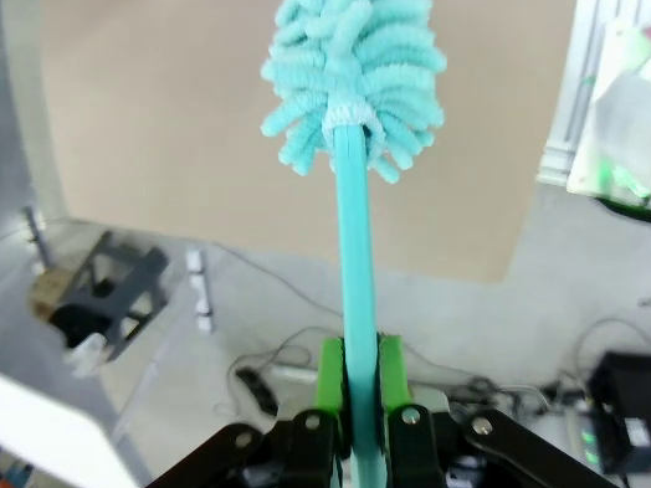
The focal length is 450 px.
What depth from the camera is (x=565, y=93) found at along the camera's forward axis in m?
0.51

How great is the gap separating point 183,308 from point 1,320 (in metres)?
1.59

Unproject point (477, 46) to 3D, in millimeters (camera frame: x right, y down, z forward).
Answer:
(143, -185, 380)

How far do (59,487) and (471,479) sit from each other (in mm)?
5957

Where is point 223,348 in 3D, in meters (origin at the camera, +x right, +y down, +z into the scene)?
(-0.483, 0.492, 2.058)

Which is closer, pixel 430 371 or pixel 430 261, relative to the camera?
pixel 430 261

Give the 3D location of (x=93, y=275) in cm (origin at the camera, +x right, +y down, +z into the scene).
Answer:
(-103.5, 14.2, 183.6)

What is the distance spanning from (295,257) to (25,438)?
1228 mm

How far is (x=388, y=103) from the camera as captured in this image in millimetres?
139

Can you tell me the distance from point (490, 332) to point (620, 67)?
1.38 meters

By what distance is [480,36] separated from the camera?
0.37 meters

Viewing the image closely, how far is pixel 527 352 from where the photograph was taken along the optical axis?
67.09 inches

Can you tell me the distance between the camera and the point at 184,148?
0.50 m

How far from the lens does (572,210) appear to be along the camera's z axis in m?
1.35

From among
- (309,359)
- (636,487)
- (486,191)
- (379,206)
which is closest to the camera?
(486,191)

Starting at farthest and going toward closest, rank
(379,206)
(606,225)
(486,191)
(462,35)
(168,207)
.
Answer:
(606,225)
(168,207)
(379,206)
(486,191)
(462,35)

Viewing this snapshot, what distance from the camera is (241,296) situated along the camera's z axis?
1848mm

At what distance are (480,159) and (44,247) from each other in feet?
7.26

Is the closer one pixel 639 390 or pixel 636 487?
pixel 639 390

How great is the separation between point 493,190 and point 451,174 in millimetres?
50

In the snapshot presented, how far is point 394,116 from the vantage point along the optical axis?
144mm

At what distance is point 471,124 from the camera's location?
1.390 ft
